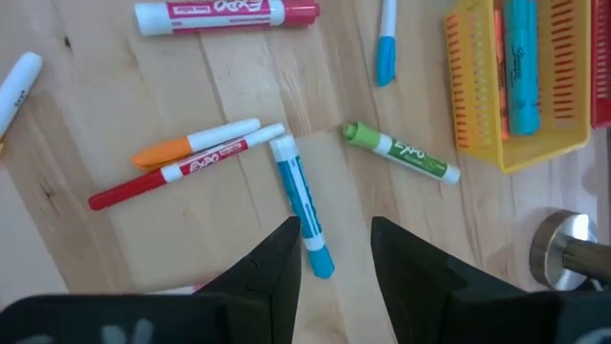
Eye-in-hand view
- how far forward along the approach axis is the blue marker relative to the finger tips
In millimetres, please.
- About 117mm.
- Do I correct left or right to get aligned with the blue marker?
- Left.
